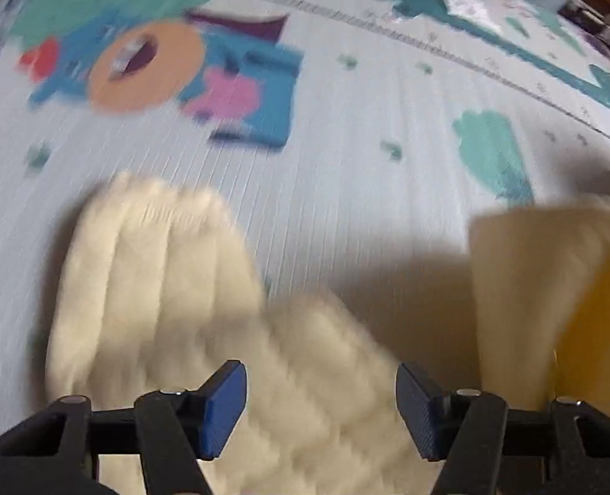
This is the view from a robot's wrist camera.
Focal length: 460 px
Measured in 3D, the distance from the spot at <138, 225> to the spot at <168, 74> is 19.2 centimeters.
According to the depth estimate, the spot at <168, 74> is 39.2 centimeters from the camera.
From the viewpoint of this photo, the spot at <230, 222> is 31.4 centimeters away.
